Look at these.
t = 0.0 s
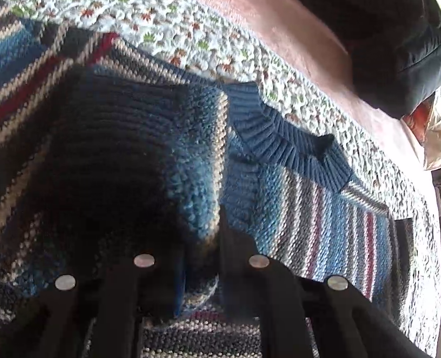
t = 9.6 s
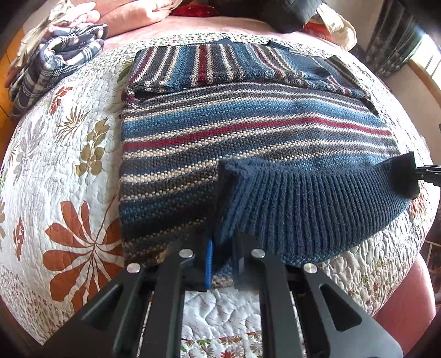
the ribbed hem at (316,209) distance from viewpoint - 4.9 inches
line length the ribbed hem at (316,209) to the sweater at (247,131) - 4.1 inches
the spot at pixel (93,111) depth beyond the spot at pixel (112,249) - 2.8 inches
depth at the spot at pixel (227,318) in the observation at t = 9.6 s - 4.3 inches
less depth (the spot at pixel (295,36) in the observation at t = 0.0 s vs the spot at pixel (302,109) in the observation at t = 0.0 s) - the spot at pixel (302,109) in the observation at t = 0.0 s
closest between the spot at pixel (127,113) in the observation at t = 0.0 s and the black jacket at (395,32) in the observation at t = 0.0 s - the spot at pixel (127,113) in the observation at t = 0.0 s
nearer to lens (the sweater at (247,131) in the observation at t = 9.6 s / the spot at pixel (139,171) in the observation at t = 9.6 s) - the spot at pixel (139,171) in the observation at t = 9.6 s
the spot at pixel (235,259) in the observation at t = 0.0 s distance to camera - 3.3 inches
